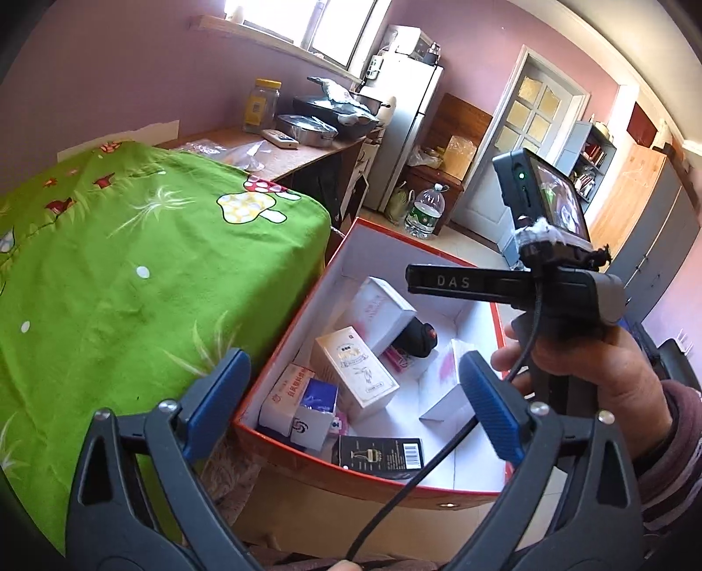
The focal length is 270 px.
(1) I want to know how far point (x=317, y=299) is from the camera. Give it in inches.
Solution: 12.4 inches
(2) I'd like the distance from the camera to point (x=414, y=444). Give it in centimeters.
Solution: 22.4 centimeters
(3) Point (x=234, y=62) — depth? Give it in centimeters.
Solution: 48.0 centimeters
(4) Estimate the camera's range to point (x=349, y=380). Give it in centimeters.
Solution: 25.9 centimeters
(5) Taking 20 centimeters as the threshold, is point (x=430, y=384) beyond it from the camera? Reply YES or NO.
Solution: YES
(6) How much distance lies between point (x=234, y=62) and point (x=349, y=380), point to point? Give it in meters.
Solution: 0.747 meters
